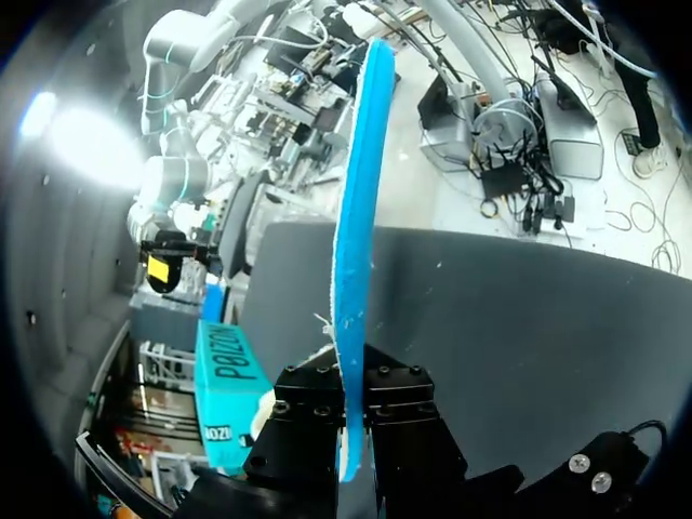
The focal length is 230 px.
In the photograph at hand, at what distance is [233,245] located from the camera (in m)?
1.30

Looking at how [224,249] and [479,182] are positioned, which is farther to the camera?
[224,249]

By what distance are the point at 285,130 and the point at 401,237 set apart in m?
3.73

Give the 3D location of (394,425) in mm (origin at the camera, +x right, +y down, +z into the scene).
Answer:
(14, 53, 62)

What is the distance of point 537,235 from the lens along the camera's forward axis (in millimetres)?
615

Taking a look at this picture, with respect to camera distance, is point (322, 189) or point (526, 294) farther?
point (322, 189)

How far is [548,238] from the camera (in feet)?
1.92

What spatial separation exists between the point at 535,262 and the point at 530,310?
4.2 centimetres

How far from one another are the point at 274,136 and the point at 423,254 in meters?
3.86

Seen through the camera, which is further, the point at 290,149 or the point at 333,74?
the point at 290,149

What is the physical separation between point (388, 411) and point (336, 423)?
0.062 feet

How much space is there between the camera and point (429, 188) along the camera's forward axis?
115.8cm

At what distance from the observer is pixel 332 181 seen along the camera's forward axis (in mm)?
1987

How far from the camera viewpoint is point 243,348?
0.58 m

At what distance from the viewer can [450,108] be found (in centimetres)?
75.0

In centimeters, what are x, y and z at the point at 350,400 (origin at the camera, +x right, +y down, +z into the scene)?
(-0.1, 5.4, 8.1)

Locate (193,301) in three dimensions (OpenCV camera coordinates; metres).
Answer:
(-1.354, 0.298, 1.581)

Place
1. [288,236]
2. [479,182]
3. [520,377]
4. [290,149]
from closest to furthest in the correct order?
[520,377] < [288,236] < [479,182] < [290,149]

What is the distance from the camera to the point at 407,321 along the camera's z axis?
24.1 cm

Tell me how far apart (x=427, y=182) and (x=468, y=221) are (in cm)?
42.2

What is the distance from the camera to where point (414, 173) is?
1.26 meters

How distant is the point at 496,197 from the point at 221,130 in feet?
6.37

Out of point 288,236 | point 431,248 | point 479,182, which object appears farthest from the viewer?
point 479,182
